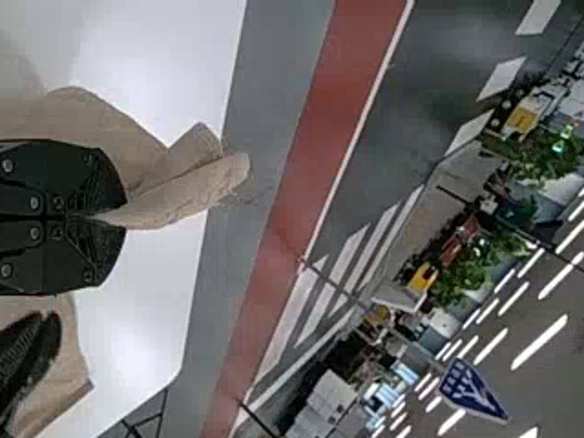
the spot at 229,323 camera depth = 355 cm
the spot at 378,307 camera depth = 923 cm
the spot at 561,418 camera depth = 418 cm
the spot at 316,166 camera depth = 312 cm
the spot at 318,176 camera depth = 324 cm
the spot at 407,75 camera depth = 349 cm
